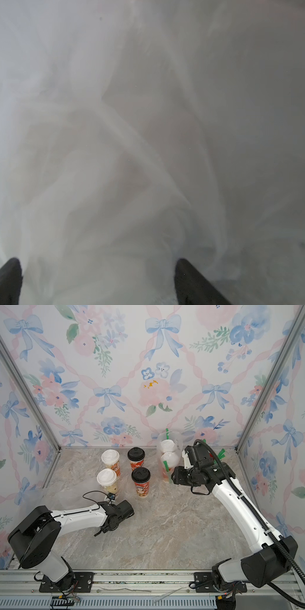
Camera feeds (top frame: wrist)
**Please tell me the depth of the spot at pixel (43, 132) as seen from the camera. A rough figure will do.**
Its depth is about 16 centimeters.

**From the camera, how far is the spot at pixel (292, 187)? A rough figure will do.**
I'd say 10 centimeters.

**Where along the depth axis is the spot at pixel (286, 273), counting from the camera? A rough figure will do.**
The camera is 10 centimeters from the spot at pixel (286, 273).

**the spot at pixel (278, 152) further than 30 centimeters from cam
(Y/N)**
N

